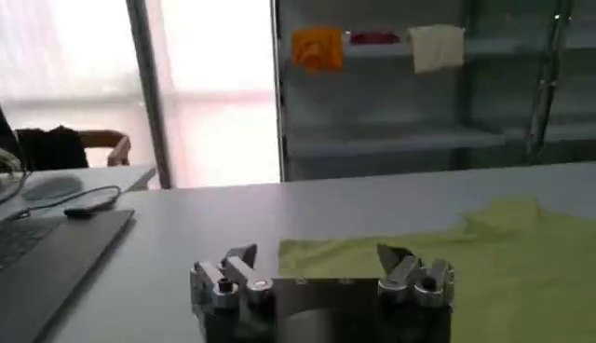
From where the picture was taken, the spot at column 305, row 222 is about 0.49 metres away.
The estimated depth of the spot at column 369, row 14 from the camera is 1.44 metres.
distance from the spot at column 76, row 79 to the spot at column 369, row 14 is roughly 1.56 metres
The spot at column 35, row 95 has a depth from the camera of 1.65 metres.
